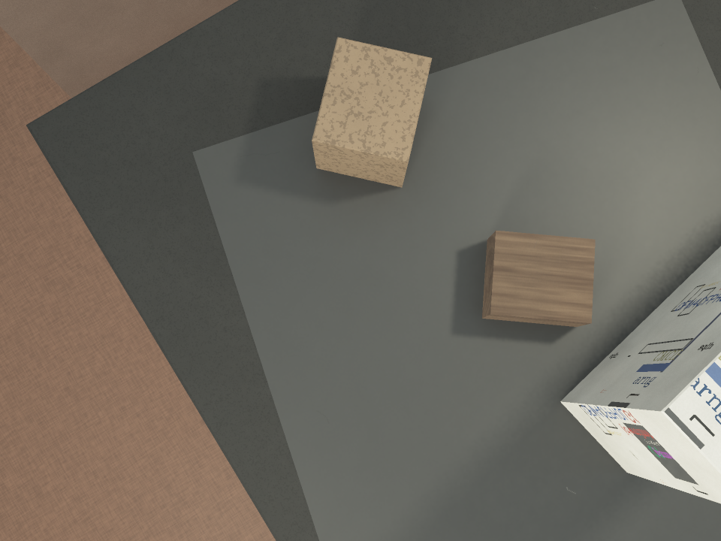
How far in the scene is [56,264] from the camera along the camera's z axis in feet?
4.68

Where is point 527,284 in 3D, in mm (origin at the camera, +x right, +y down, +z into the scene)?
(103, 9, 465)

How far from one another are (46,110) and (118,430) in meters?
0.64

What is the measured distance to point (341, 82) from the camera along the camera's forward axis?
45.2 centimetres

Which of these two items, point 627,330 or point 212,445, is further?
point 212,445

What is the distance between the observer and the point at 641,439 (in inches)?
15.29

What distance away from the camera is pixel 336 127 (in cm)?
44.8

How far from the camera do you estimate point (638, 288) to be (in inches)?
19.55

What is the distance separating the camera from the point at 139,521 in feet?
4.46

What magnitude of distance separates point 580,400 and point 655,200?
15.3 centimetres

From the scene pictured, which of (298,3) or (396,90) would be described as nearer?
(396,90)

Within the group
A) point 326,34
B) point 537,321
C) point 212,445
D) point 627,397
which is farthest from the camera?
point 212,445

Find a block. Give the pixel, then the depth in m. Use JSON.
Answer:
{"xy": [538, 279], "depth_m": 0.466}

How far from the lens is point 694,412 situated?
0.33 metres

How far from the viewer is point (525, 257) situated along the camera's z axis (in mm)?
467

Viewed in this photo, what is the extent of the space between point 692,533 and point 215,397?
1.029ft

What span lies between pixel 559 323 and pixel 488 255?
0.06 m

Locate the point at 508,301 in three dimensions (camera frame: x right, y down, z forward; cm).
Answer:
(9.1, 1.9, 46.3)
